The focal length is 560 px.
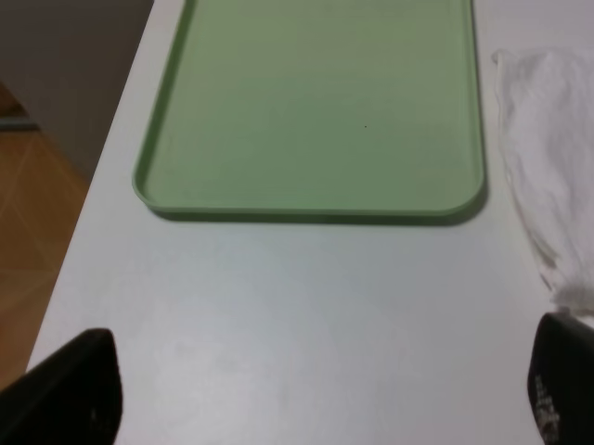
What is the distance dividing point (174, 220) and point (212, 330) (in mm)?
93

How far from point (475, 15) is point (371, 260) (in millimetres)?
243

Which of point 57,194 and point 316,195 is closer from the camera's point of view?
point 316,195

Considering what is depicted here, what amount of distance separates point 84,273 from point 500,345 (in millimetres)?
278

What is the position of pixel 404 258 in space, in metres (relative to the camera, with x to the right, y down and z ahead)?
(0.066, 0.021, 0.371)

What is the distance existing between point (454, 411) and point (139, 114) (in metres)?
0.333

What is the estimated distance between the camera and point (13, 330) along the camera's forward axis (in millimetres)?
1363

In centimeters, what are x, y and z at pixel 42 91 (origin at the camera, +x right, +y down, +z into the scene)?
(-44.4, -23.1, 96.5)

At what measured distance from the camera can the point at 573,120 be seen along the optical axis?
387 mm

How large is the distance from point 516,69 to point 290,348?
258 millimetres

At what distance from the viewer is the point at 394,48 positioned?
46.5cm

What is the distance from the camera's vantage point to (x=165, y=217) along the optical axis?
0.413 metres

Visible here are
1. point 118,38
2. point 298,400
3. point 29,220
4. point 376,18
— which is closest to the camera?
point 298,400

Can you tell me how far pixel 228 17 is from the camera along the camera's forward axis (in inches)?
20.23

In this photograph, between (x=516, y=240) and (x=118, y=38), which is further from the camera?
(x=118, y=38)

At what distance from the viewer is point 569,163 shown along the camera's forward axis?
1.215ft

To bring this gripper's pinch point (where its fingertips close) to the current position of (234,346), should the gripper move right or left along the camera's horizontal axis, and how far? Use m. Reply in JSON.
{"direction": "left", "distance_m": 0.047}

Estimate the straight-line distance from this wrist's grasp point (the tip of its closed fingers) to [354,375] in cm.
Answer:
22.2

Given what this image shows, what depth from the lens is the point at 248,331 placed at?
1.178ft

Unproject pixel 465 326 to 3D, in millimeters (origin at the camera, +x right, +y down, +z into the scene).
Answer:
(98, 60, 342)

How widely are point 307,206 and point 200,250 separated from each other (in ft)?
0.268

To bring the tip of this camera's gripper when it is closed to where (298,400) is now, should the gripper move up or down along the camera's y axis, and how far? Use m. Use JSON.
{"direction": "down", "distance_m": 0.072}

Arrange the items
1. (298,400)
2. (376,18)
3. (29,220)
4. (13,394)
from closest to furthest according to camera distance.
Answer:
(13,394), (298,400), (376,18), (29,220)

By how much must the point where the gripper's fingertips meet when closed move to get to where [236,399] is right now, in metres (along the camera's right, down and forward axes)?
(-0.044, 0.073, 0.214)

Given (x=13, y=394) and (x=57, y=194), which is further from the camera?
(x=57, y=194)

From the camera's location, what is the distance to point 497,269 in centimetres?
35.9

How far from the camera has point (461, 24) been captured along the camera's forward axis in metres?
0.467
